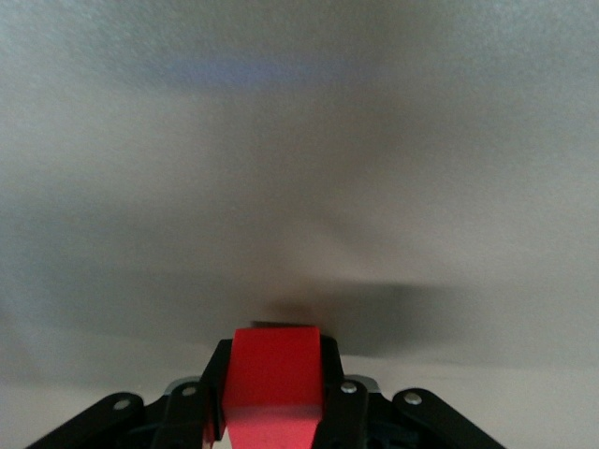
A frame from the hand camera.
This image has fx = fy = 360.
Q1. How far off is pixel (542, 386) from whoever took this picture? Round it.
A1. roughly 15 centimeters

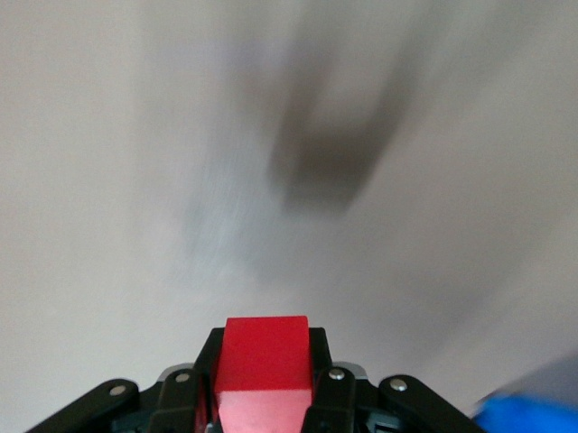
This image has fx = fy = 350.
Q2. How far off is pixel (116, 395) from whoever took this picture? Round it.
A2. roughly 10 centimeters

